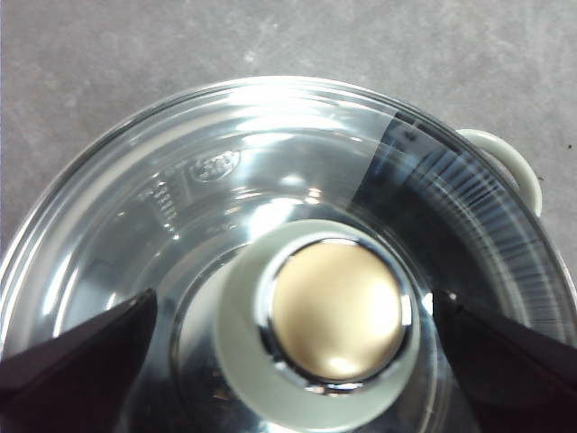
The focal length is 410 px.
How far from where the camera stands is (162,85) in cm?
36.0

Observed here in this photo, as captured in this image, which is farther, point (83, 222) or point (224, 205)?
point (224, 205)

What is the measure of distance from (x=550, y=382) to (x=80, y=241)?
6.68 inches

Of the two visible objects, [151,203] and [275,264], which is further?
[151,203]

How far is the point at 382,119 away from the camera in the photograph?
0.676 ft

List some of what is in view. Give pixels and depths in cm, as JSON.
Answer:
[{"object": "knob", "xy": [335, 311], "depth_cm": 11.6}]

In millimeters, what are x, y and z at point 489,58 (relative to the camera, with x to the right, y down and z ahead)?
(198, -162, 419)

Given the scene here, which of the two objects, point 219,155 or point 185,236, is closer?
point 219,155

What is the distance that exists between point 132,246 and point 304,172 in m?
0.093

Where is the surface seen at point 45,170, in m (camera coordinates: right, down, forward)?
(-0.195, -0.036, 0.321)

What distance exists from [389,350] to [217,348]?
5.5cm

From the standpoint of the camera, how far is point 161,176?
0.190 meters

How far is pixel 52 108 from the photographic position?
34.0 cm

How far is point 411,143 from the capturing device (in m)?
0.208

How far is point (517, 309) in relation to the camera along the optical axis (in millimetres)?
195

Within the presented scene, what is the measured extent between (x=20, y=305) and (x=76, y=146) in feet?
0.683

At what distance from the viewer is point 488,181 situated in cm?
20.4

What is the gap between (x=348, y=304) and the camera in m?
0.117
